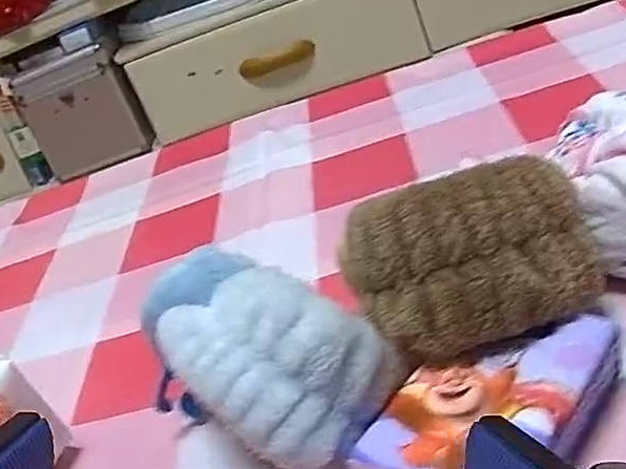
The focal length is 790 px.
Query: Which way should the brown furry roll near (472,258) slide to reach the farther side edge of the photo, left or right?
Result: left
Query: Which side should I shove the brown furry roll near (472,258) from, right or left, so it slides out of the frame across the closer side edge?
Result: left
